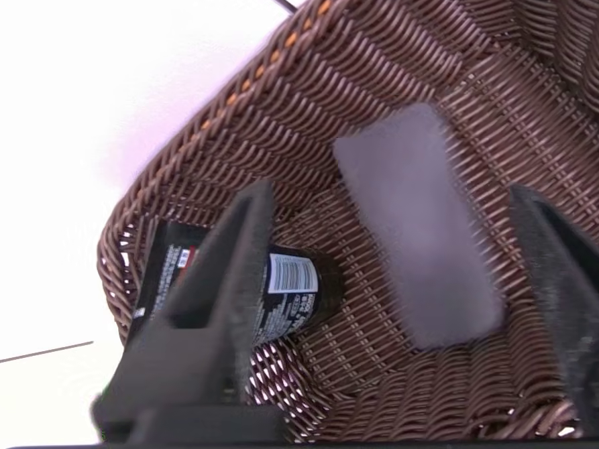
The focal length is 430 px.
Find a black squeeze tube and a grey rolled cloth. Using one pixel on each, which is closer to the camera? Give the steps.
Black squeeze tube: pixel (289, 288), depth ≈ 23.0 cm
Grey rolled cloth: pixel (419, 227), depth ≈ 25.7 cm
Depths: 23.0 < 25.7
Closer: black squeeze tube
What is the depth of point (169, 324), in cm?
8.4
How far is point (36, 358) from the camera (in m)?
0.395
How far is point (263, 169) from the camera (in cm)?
25.3
